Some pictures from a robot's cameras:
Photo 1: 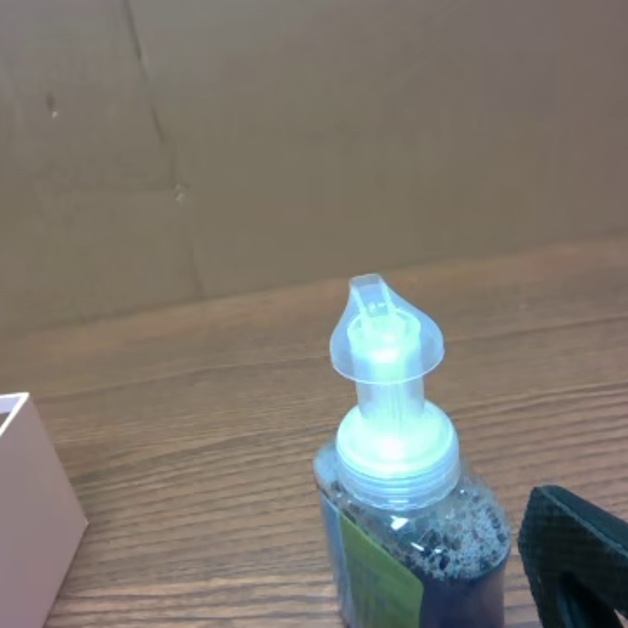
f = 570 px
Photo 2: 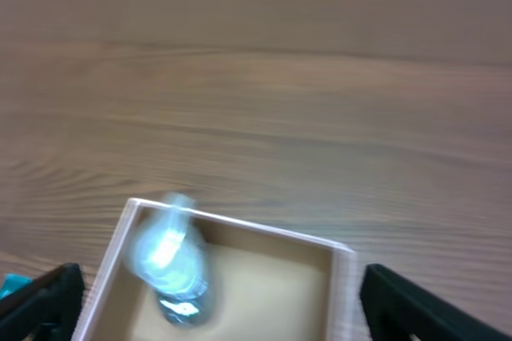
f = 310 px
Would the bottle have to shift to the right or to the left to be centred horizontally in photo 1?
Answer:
left
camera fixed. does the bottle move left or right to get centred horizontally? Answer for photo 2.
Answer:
right
